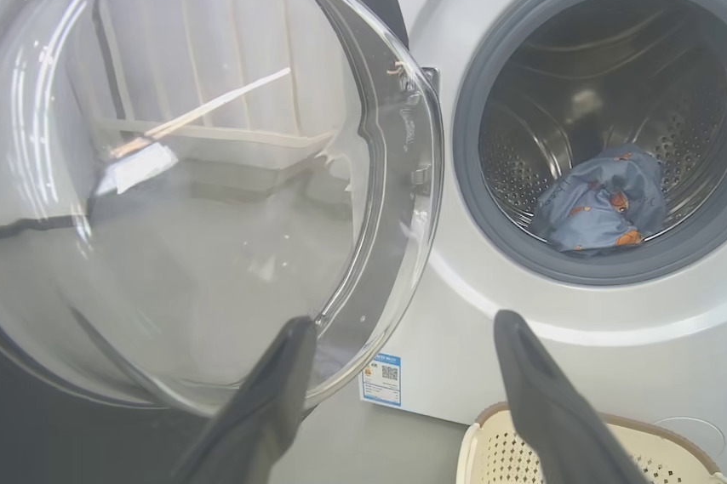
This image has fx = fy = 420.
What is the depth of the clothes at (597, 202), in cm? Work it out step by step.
Real size ~ 12.3 cm
Edge pixels: (578, 164), (620, 246)
Apparent size = sqrt((620 - 578)**2 + (246 - 164)**2) = 92 px
Distance = focal length * real size / apparent size = 420 * 12.3 / 92 = 56.2 cm
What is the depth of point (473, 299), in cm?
55.2
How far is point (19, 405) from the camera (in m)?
0.191
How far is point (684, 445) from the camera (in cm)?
50.1
